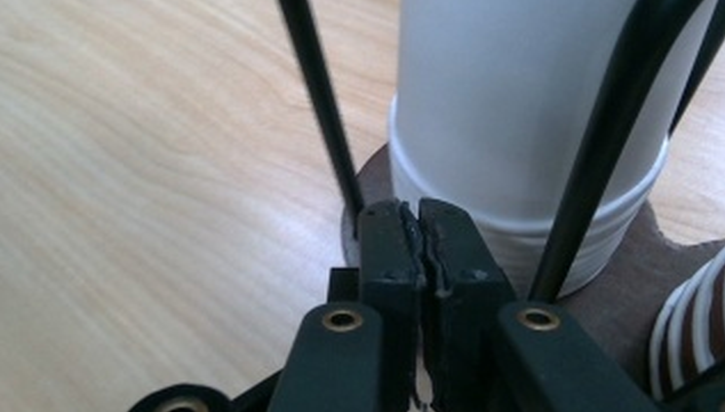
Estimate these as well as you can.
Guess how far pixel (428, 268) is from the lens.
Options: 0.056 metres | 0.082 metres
0.082 metres
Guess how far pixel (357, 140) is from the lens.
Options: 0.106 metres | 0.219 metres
0.219 metres
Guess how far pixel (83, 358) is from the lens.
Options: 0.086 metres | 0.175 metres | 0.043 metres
0.175 metres
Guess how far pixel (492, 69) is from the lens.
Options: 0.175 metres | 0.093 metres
0.093 metres
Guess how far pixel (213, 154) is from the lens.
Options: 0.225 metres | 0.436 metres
0.225 metres
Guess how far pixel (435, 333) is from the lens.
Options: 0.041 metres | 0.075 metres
0.075 metres
